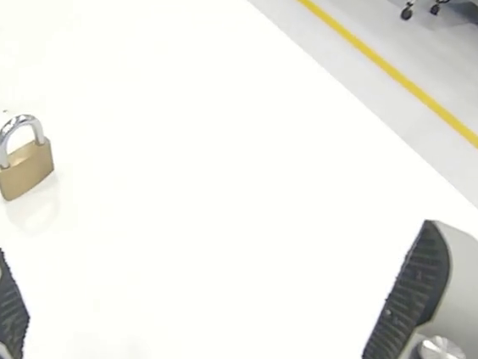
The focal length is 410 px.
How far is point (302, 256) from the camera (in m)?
0.32
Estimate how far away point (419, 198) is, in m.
0.38
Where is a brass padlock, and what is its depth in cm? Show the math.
Pixel: (29, 165)
Edges: (4, 123), (34, 186)
Apparent size = sqrt((34 - 4)^2 + (186 - 123)^2) = 70 px
True size ≈ 5.1 cm
Depth = focal length * true size / apparent size = 410 * 5.1 / 70 = 29.9 cm
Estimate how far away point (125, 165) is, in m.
0.34
